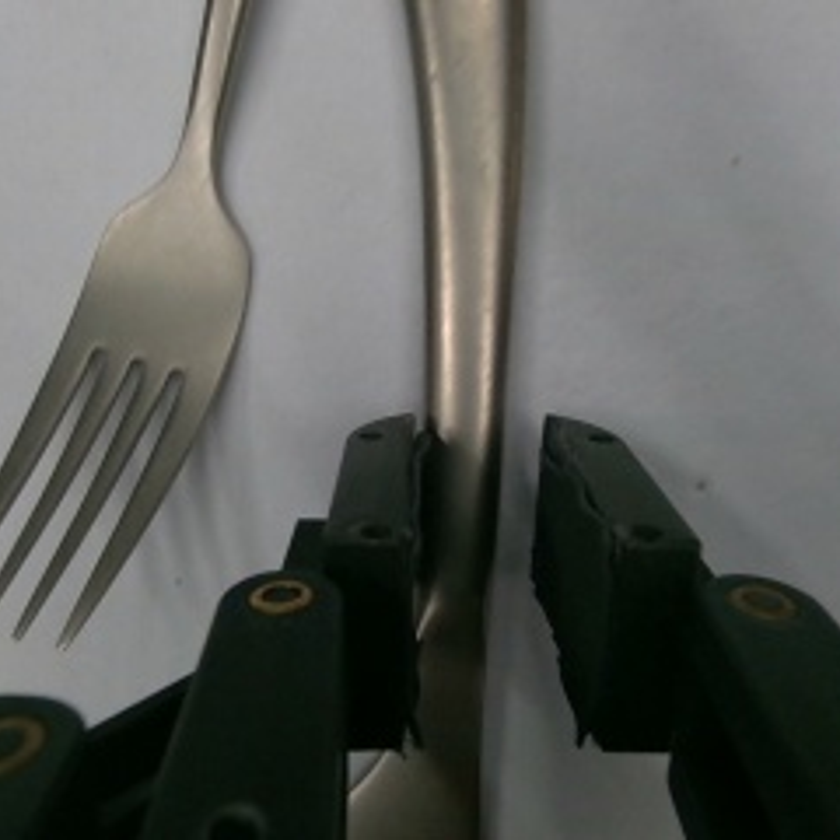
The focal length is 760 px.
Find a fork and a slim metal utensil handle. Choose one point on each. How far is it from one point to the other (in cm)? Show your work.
Fork: at (141, 358), depth ≈ 11.1 cm
Slim metal utensil handle: at (414, 799), depth ≈ 9.3 cm
Difference in the image plane ≈ 6.8 cm
Depth difference = 11.1 − 9.3 = 1.8 cm
Total distance = √(difference in the image plane² + depth difference²) = √(6.8² + 1.8²) = 7.0 cm
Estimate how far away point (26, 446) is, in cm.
11.2
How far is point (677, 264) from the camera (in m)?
0.106
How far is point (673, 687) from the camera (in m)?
0.071
